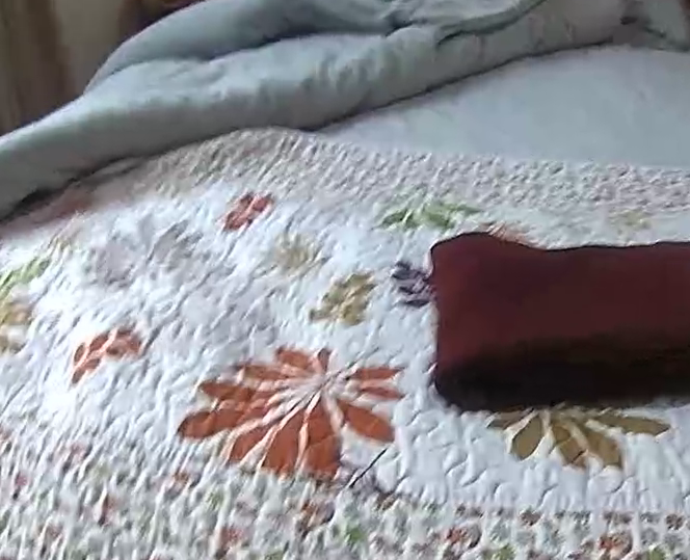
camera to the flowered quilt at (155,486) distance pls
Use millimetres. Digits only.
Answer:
446
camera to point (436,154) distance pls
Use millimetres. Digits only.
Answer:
956
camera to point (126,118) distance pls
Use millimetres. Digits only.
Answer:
944
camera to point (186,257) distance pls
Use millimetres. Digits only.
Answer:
735
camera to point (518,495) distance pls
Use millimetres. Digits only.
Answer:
409
